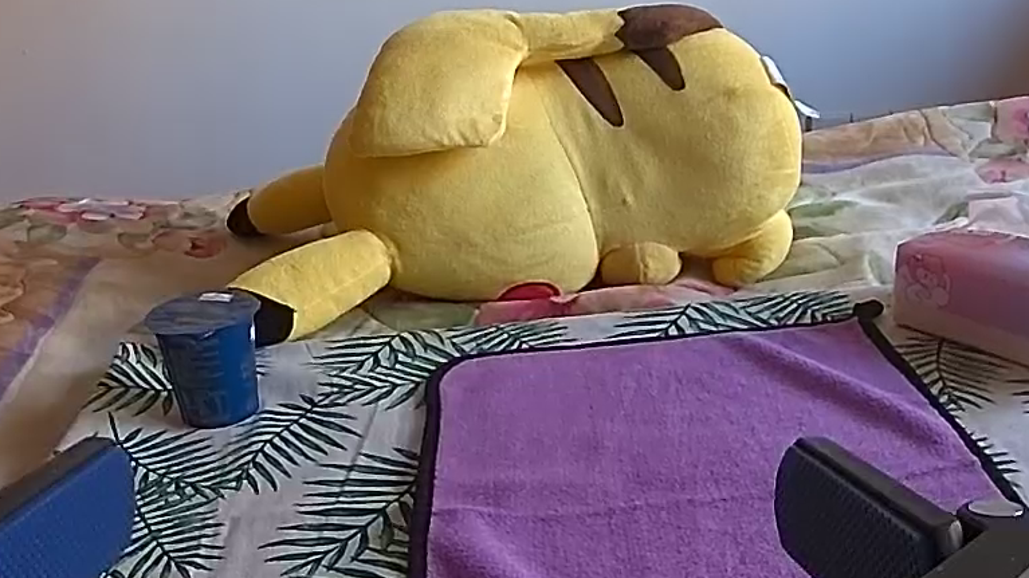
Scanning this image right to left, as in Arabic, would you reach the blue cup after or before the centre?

after

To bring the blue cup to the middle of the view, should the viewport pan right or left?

left

